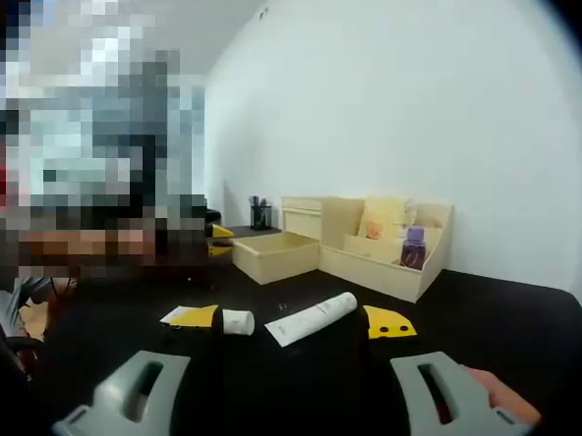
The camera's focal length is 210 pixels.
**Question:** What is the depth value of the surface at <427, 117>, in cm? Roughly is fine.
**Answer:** 38

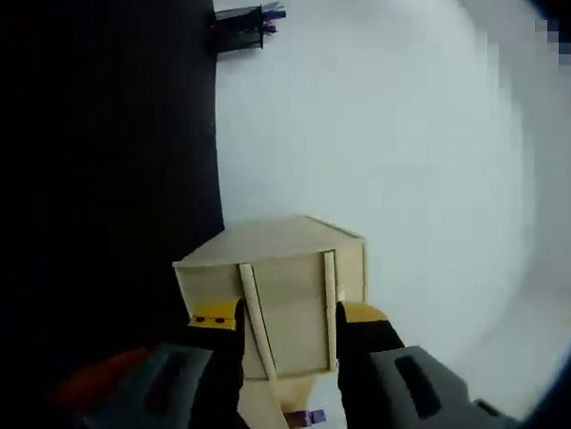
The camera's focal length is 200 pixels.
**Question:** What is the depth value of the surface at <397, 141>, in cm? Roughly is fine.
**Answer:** 35

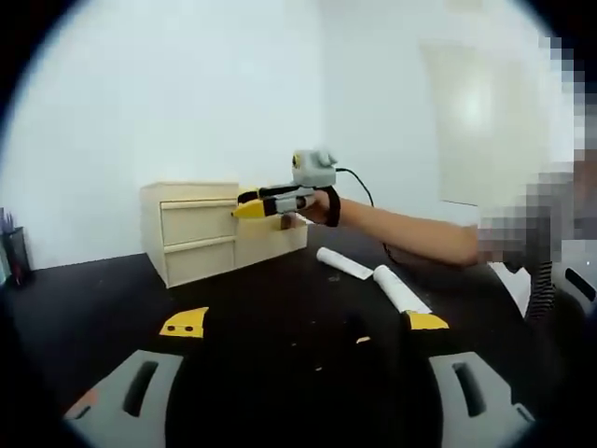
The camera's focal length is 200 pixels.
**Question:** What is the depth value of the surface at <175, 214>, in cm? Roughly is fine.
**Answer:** 23

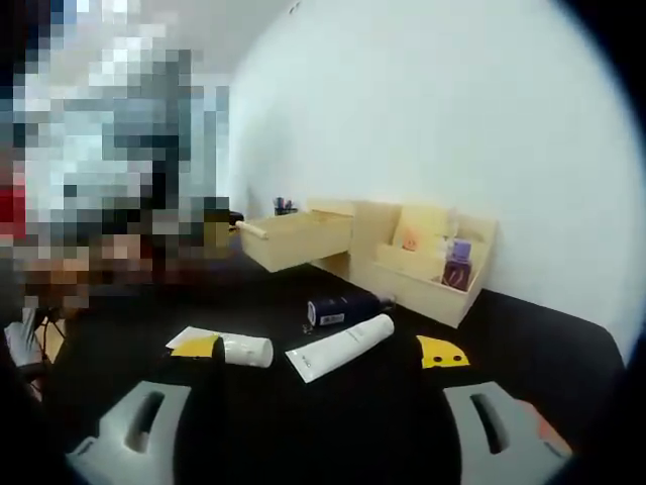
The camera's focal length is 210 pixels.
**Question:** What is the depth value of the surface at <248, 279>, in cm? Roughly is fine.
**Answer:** 37

